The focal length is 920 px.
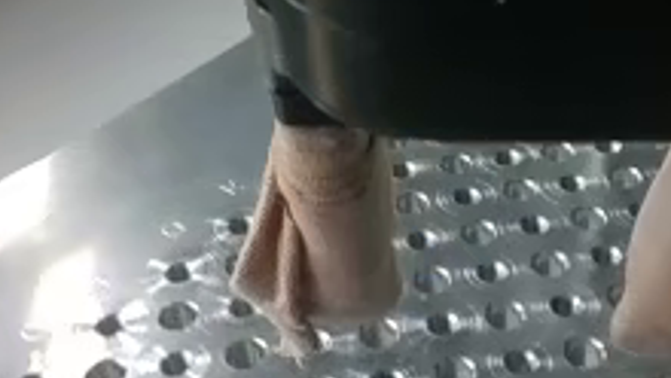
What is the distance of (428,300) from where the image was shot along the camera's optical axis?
20.9 cm

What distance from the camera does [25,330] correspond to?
0.214m

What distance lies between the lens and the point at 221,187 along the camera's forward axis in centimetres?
24.7

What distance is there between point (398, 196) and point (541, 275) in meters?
0.046

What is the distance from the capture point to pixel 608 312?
0.200 meters

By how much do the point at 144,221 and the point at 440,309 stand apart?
3.13 inches

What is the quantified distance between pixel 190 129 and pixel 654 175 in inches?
5.04

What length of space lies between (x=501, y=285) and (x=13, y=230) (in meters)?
0.120

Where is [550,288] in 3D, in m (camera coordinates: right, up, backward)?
(0.049, -0.023, -0.208)

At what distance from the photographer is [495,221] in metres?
0.228

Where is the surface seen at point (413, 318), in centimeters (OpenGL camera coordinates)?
(1.7, -2.9, -20.5)

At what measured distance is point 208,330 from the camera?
20.8 centimetres

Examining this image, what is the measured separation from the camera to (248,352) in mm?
203

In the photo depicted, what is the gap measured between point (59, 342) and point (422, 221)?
8.7 centimetres

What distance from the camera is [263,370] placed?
0.198 m

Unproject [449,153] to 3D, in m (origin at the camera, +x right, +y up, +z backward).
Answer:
(0.031, 0.010, -0.249)

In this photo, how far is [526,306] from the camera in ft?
0.672

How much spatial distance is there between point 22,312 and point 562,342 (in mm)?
120
